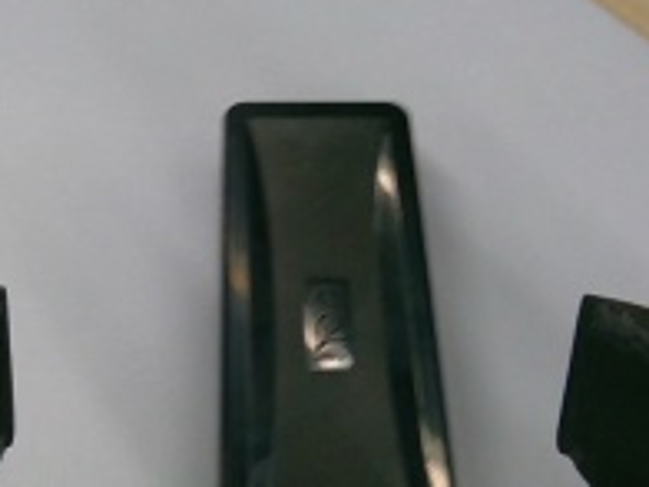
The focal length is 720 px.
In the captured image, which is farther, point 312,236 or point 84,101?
point 84,101

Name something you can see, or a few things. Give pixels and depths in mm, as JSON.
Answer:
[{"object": "eraser", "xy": [339, 359], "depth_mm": 159}]

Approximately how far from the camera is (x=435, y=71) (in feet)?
0.764

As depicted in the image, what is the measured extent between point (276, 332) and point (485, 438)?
0.199 feet

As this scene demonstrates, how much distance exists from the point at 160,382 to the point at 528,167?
122mm

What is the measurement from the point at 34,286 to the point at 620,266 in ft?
0.521

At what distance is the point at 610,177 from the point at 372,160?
0.259ft

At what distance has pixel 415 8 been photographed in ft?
0.801

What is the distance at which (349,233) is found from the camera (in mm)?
173

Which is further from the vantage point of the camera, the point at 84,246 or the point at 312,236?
the point at 84,246

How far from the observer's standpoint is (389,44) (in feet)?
0.775

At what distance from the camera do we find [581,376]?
98 millimetres

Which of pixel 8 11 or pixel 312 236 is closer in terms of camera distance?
pixel 312 236

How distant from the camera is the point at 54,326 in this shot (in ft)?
0.598

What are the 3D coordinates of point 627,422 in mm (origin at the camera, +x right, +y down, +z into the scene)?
(35, 21, 90)

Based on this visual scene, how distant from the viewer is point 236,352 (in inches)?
6.23

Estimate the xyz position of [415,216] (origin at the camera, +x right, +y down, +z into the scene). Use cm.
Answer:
(2.1, -0.6, 17.7)

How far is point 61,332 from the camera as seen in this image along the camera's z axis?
0.595 ft
